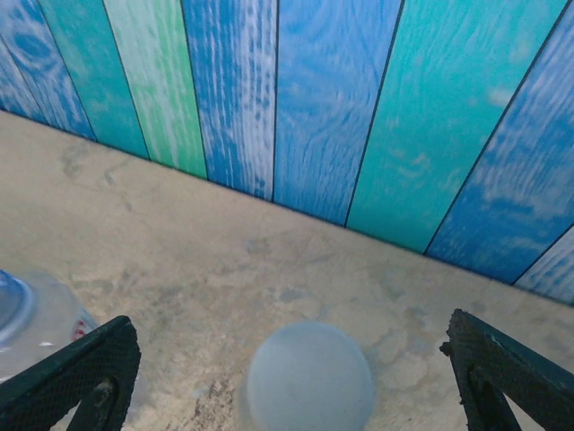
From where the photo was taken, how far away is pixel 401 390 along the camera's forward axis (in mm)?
293

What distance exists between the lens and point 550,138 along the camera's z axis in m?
0.26

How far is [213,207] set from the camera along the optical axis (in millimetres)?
415

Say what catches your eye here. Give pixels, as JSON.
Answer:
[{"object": "pale cap", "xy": [309, 382]}]

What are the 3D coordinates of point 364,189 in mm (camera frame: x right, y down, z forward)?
(82, -25, 373)

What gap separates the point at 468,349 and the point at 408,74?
242mm

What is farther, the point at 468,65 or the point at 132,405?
the point at 132,405

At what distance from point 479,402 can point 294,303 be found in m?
0.27

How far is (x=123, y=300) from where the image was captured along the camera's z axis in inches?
13.31

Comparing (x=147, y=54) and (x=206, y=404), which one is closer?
(x=206, y=404)

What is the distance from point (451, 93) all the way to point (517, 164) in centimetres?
8.4

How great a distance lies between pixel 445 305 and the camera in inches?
13.50

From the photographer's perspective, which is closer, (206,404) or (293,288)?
(206,404)

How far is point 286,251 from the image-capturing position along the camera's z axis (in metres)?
0.38

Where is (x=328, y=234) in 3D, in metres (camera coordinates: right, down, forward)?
(0.047, 0.024, 0.395)

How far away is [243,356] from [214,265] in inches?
3.93

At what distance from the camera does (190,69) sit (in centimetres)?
35.7

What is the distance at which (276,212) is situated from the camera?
41.4 centimetres
